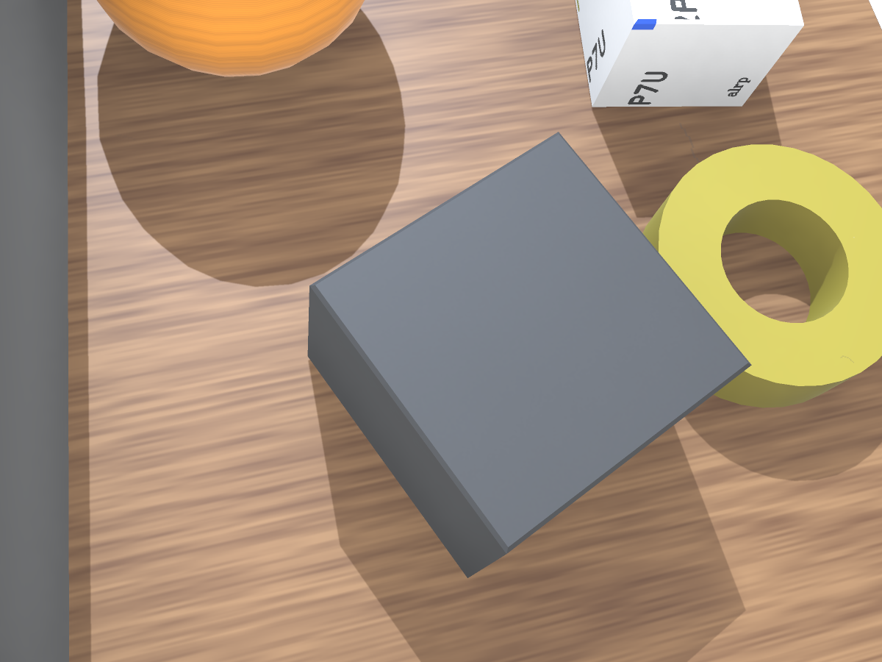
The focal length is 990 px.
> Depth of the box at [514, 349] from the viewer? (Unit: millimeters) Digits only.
191
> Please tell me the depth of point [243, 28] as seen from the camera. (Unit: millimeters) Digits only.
213
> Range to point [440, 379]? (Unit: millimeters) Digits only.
187
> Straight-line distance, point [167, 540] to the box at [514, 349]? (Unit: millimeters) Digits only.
88
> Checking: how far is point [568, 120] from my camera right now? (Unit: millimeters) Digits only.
264
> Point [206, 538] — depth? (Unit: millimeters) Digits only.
216
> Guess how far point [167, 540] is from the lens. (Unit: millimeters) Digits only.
215
